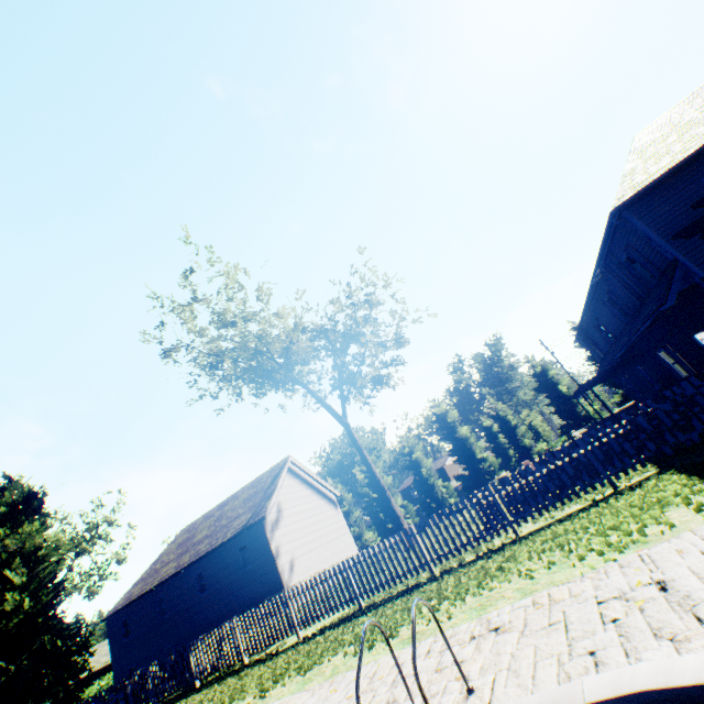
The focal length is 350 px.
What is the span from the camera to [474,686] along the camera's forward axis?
364 cm

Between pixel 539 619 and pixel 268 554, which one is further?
pixel 268 554

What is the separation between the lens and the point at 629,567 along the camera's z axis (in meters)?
4.34

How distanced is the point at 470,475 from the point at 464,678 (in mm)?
36313

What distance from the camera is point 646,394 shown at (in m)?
23.4

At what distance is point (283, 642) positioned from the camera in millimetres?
12609

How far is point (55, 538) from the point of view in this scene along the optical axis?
3052 centimetres

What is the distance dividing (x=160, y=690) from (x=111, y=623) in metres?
24.1

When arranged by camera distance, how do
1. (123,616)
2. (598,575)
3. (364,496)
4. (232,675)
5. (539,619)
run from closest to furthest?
(539,619), (598,575), (232,675), (123,616), (364,496)

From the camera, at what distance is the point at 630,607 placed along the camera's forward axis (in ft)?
11.6

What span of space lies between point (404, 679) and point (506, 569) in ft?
12.7

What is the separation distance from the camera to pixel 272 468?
3197 cm

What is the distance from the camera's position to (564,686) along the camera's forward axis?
2.88 metres

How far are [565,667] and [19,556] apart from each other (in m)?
23.1

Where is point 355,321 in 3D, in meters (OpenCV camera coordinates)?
(0.30, -2.34, 27.22)

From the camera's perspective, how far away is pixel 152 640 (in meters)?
28.3

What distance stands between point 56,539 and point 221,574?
17627mm

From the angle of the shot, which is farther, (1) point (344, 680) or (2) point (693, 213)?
(2) point (693, 213)

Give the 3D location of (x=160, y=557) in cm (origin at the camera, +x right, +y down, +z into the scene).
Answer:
(-1846, 1972, 3384)

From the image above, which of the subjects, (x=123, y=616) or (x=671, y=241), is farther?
(x=123, y=616)

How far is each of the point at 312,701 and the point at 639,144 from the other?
22.5 m

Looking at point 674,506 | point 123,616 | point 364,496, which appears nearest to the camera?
point 674,506

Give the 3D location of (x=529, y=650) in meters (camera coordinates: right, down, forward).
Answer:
(1.89, 3.18, 3.75)
